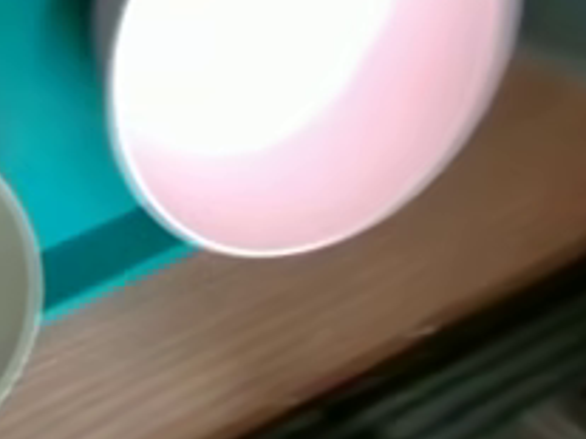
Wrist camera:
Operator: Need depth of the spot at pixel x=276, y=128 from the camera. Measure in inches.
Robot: Estimated at 11.0 inches.
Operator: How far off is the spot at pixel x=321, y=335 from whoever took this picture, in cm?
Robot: It's 36.2 centimeters away.
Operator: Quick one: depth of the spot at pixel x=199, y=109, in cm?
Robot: Looks like 25.8 centimeters.
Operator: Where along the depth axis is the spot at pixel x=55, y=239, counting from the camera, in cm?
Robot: Roughly 27.7 centimeters.
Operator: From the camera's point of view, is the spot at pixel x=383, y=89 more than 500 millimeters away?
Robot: No
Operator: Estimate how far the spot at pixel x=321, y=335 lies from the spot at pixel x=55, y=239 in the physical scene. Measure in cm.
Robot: I'd say 12.5 centimeters.
